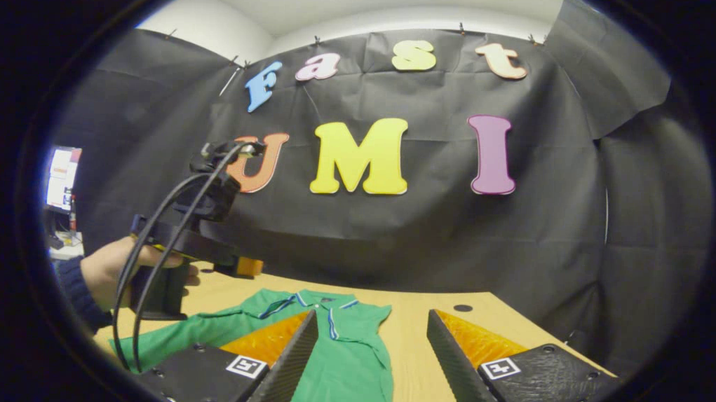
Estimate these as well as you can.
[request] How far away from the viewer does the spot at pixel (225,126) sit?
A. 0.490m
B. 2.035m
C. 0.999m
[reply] C. 0.999m
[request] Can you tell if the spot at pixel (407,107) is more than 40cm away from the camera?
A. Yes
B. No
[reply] A. Yes
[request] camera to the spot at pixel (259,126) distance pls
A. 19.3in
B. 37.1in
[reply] B. 37.1in
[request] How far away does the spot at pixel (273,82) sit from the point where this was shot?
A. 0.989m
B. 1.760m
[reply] A. 0.989m
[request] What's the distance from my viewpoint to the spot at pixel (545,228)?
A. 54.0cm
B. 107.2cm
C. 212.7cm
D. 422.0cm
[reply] A. 54.0cm
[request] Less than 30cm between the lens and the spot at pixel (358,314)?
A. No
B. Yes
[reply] A. No
